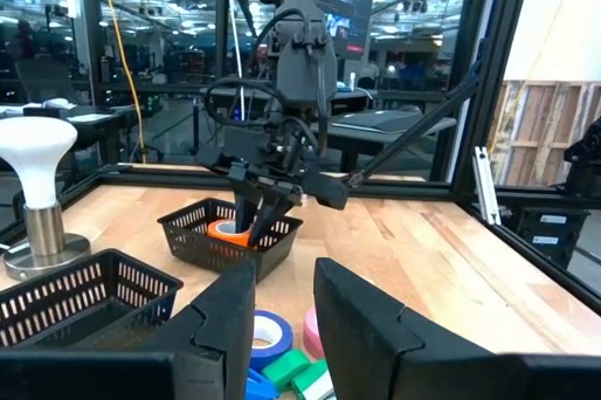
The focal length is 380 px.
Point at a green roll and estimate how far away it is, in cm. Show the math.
Pixel: (292, 363)
Edges: (271, 382), (302, 351)
Apparent size = √((302 − 271)² + (382 − 351)²) = 44 px
Physical size ≈ 3.7 cm
Depth = focal length × physical size / apparent size = 380 × 3.7 / 44 = 32.0 cm
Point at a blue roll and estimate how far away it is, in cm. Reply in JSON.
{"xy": [274, 332], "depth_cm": 34.5}
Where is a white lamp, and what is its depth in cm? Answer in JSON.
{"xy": [29, 140], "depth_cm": 39.6}
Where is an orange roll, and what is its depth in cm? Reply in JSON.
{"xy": [222, 227], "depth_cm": 48.8}
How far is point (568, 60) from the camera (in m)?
3.243
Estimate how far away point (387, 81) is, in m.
3.233
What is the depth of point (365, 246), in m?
0.559
